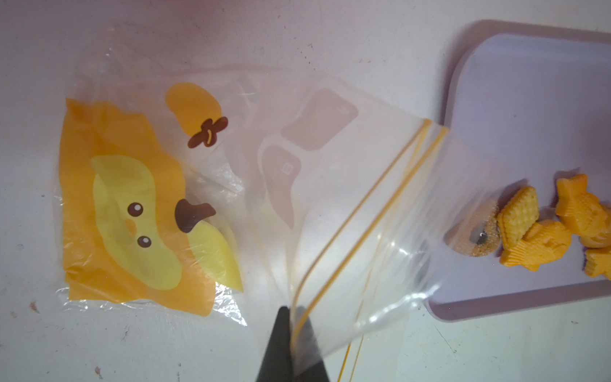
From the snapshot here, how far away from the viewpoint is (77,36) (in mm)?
124

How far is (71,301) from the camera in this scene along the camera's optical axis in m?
0.156

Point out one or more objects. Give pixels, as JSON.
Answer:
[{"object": "resealable bag", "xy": [204, 196]}]

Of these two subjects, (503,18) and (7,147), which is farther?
(503,18)

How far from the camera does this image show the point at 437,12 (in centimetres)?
17.6

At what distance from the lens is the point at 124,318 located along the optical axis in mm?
169

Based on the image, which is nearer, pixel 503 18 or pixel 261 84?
pixel 261 84

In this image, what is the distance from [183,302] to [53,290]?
81mm

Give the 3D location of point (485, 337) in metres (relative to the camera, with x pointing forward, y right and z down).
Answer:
(0.275, 0.189, 0.144)

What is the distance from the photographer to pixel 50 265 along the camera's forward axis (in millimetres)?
147

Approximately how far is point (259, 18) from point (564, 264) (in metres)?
0.372

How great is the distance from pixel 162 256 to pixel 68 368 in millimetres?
108

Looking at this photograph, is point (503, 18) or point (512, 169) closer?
point (503, 18)

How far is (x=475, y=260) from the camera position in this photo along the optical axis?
0.800ft

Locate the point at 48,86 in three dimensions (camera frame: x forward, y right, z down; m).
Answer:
(0.126, -0.145, -0.055)

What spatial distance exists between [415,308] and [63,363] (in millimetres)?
286

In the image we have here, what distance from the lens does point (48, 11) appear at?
11.9cm

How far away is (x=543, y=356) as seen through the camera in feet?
1.013
